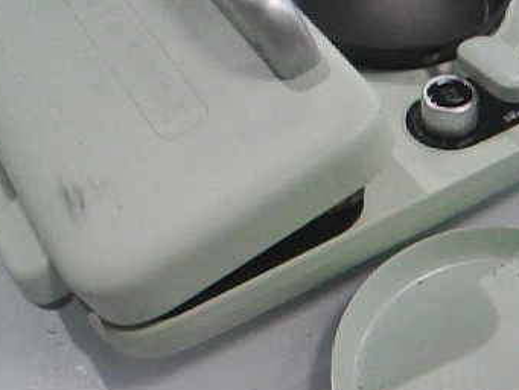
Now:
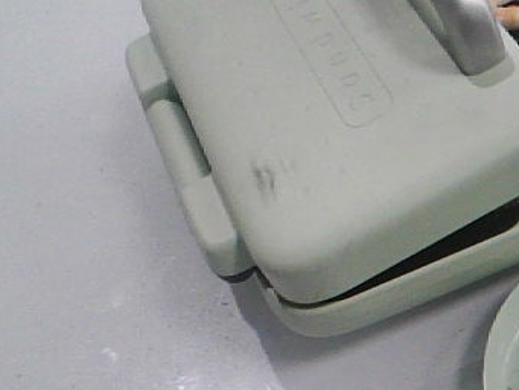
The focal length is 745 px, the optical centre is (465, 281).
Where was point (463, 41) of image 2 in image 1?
[273, 47]
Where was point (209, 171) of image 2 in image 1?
[14, 195]
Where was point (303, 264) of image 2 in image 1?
[122, 284]
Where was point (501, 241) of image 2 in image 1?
[340, 242]
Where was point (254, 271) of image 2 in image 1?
[73, 297]
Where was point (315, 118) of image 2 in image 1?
[126, 131]
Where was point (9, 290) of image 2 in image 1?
out of view
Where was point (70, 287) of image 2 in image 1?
out of view
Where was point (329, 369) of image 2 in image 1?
out of view
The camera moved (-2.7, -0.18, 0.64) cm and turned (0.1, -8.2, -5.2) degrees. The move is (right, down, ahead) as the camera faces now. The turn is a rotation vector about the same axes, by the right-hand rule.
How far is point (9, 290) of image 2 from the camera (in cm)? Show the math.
In image 1: out of view, so can't triangulate
Depth by eye ≈ 44.4 cm
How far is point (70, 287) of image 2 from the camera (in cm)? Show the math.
In image 1: out of view, so can't triangulate
Depth by eye ≈ 44.4 cm
